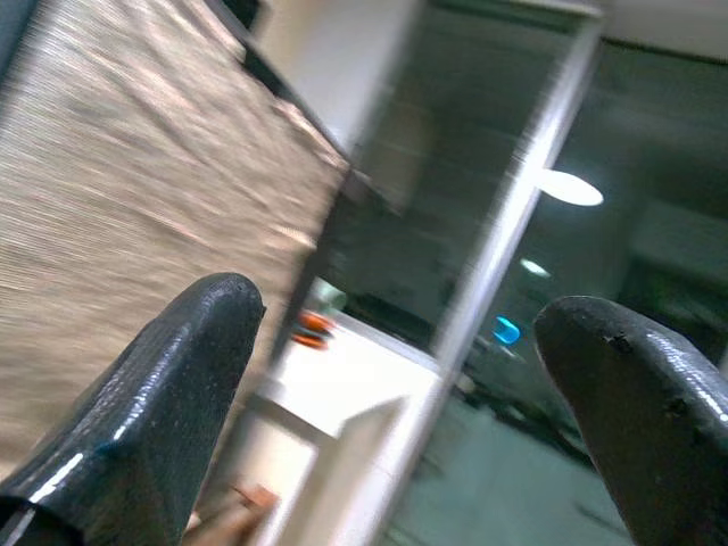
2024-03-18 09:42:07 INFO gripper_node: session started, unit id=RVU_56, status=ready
Could you estimate how far the cloth near [137, 171] is from the camera? Reply in plain English.
=> That's 11.6 inches.
Tell me the distance between the surface at [31, 21] and the cloth near [137, 171]. Reply in plain English.
=> The distance is about 3.5 inches.
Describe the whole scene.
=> Two shiny dark gripper fingers reach in from the lower left and right of a tilted, motion-blurred view. A wrinkled tan sheet with a dark edge fills much of the left side, while dark glass panes in a metal frame reflect lights on the right. Between them is a bright white surface with a small orange and black item near it.
Guess how far the surface at [150, 73] is from the lens. Reply in plain English.
=> The depth is 11.1 inches.
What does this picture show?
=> A tilted, blurry indoor view shows two dark gripper fingers in front of a wrinkled tan sheet and large glass panes with a metal frame.
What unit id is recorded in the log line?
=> The unit id is RVU_56.
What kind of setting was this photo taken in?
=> It was taken indoors, beside large glass panes with a metal frame.
the depth at the surface at [30, 306]? Reply in plain English.
=> The depth is 10.4 inches.
